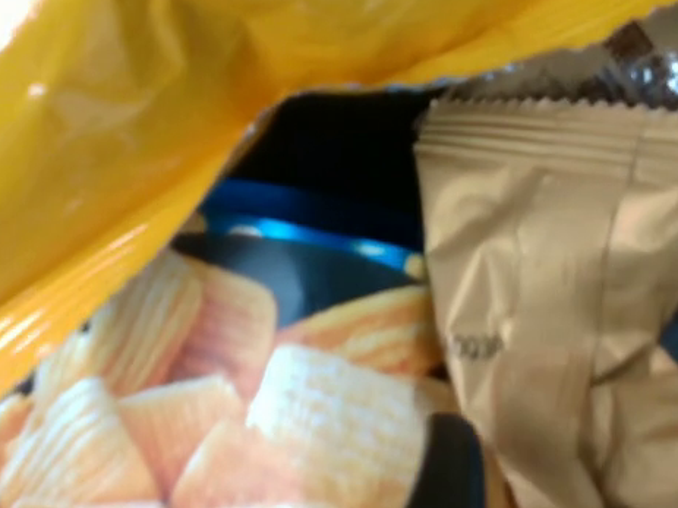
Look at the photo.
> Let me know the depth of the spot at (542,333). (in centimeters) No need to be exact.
15 centimeters.
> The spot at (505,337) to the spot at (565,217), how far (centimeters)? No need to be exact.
2 centimeters.
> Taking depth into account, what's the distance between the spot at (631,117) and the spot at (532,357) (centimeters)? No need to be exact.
4 centimeters.
